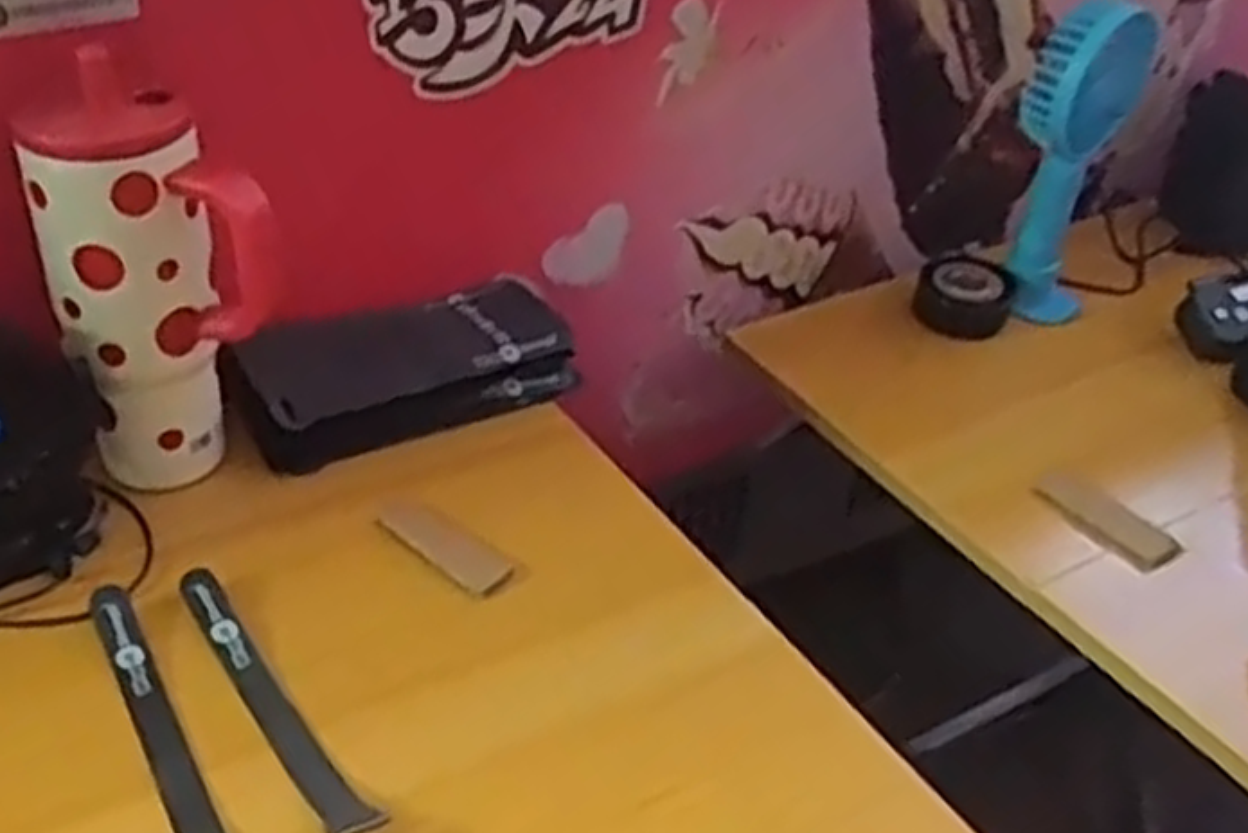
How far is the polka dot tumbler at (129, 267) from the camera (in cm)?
65.9
